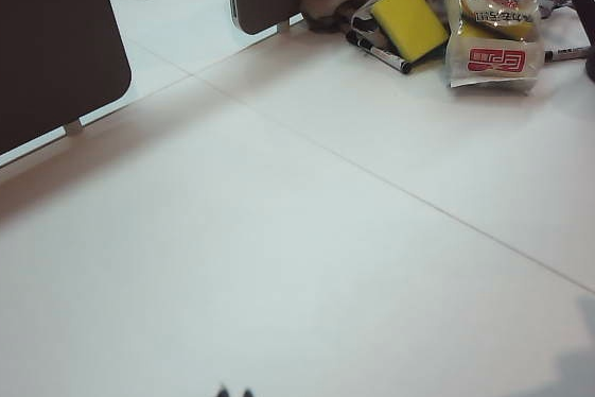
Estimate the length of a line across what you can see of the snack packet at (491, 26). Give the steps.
Actual size ≈ 11.8 cm
Endpoints: (450, 26), (540, 26)
Apparent size = 540 - 450 = 90 px
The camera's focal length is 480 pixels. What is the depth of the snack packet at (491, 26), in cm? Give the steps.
Depth = focal length · actual size / apparent size = 480 · 11.8 / 90 = 62.9 cm
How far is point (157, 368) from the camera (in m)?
0.412
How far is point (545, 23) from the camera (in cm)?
81.8
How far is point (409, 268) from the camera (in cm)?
46.9
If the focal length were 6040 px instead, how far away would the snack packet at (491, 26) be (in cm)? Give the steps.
Depth = focal length · actual size / apparent size = 6040 · 11.8 / 90 = 791.9 cm
